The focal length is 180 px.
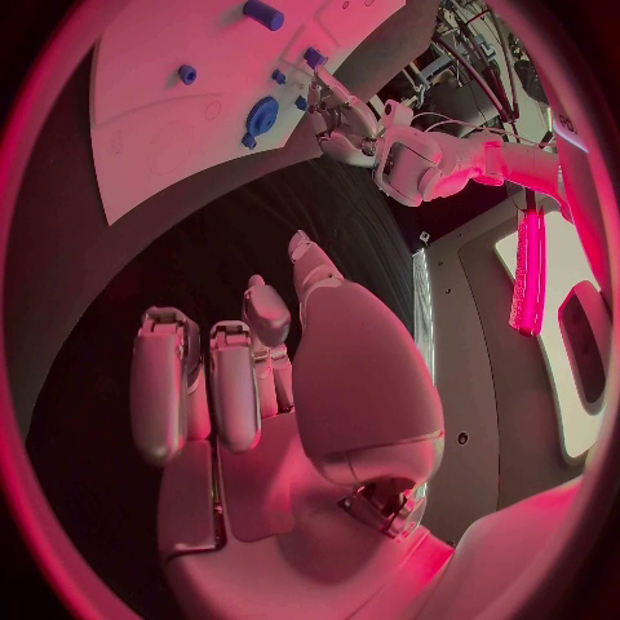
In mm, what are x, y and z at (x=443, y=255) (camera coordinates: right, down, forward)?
(1915, -610, 1924)

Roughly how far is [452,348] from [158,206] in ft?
6.251

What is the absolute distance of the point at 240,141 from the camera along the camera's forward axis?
0.235 meters

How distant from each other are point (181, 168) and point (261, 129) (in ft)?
0.448

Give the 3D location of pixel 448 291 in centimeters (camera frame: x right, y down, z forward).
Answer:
(162.6, -17.1, 157.9)

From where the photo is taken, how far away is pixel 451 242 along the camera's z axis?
191.0 cm

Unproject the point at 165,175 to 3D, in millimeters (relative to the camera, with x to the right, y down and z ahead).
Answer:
(-183, -143, 159)

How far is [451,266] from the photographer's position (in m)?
1.712

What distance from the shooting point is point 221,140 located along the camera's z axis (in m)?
0.197

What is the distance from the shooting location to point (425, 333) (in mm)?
1550

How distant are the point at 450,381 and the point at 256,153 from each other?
1.683 metres

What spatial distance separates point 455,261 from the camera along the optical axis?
1.698 meters

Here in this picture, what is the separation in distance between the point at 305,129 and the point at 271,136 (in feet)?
0.588

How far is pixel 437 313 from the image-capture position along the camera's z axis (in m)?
1.562

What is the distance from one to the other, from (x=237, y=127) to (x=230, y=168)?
11.3cm

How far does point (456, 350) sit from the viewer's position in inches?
46.42

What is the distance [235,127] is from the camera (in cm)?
19.7
